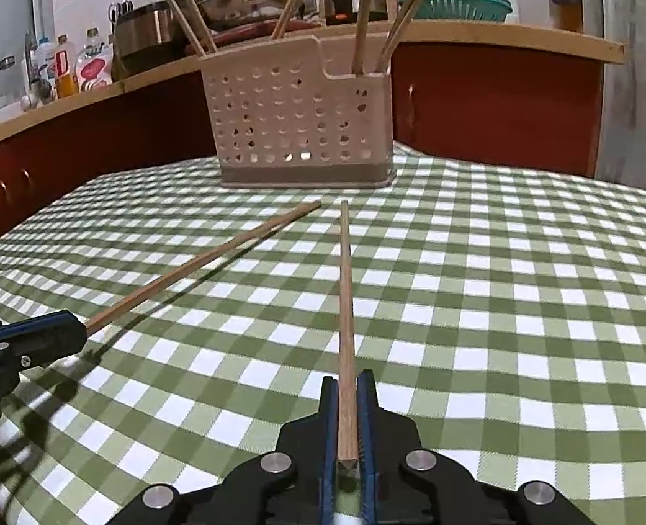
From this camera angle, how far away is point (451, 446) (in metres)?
0.116

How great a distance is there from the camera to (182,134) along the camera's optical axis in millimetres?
870

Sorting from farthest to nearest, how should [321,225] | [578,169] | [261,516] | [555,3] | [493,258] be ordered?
1. [555,3]
2. [578,169]
3. [321,225]
4. [493,258]
5. [261,516]

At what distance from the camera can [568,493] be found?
89 mm

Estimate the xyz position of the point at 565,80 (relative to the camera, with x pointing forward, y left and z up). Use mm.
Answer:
(491, -398, 318)

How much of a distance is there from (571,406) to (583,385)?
0.051ft

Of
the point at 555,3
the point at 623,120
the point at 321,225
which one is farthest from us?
the point at 623,120

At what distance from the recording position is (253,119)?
1.137ft

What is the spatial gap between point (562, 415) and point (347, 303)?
0.359 feet

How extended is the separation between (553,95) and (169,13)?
1.024 metres

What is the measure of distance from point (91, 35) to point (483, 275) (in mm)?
1481

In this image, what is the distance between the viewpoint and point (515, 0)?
831 mm

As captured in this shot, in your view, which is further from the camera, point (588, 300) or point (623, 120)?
point (623, 120)

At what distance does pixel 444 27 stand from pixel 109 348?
637 mm

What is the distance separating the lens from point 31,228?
43.7 cm

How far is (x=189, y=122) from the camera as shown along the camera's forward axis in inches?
33.25

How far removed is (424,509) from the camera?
0.061m

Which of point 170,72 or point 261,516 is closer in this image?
point 261,516

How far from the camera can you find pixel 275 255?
0.253 m

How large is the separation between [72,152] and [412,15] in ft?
2.837

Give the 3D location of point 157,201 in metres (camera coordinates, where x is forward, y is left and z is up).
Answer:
(0.401, 0.187, 0.072)

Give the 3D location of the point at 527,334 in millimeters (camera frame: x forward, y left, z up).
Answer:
(160, -97, -33)
